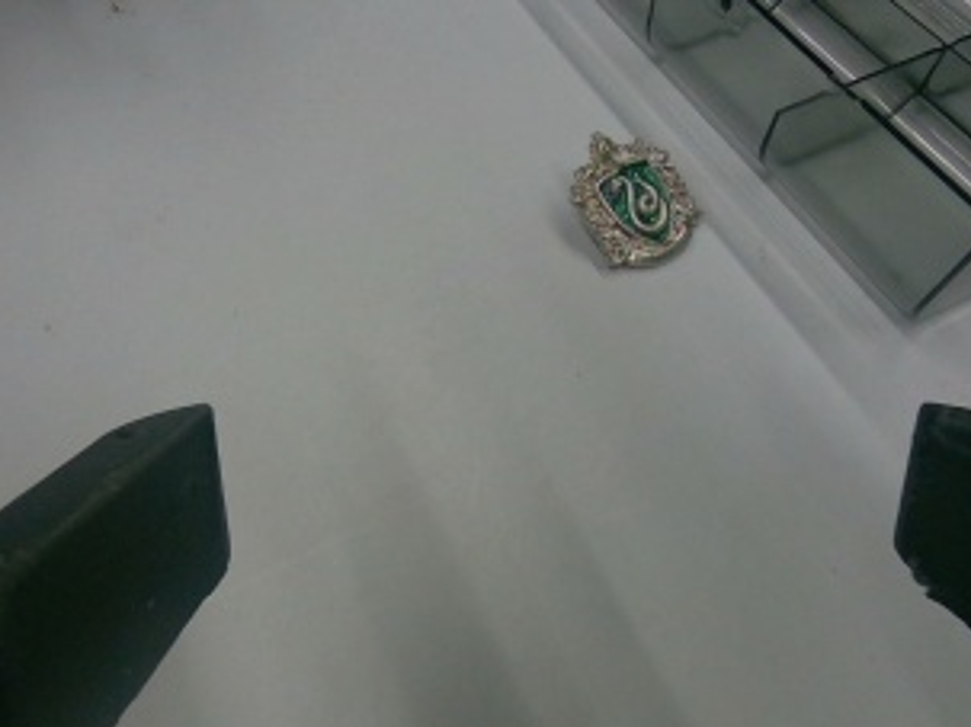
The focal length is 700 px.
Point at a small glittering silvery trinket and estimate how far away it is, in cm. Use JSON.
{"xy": [629, 193], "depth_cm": 19.0}
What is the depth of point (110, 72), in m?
0.230
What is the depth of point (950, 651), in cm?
14.3
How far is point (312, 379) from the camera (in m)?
0.176
